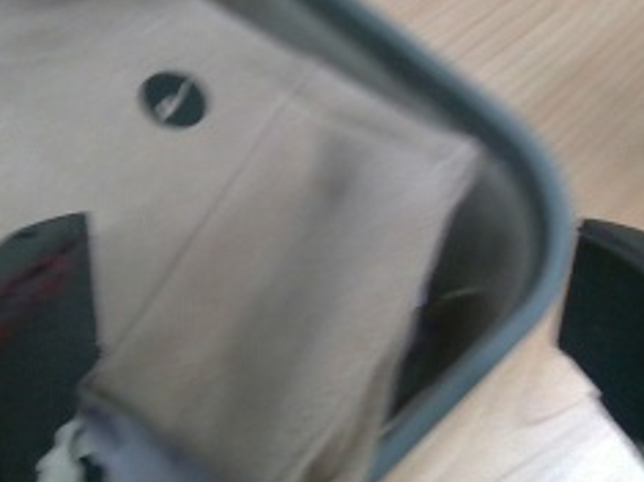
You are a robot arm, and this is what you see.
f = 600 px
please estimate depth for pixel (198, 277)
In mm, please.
138 mm

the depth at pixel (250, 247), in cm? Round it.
14 cm

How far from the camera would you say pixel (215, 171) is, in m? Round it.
0.15 m

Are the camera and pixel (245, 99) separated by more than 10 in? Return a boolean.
false

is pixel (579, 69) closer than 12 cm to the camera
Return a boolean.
false

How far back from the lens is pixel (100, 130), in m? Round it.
0.15 m

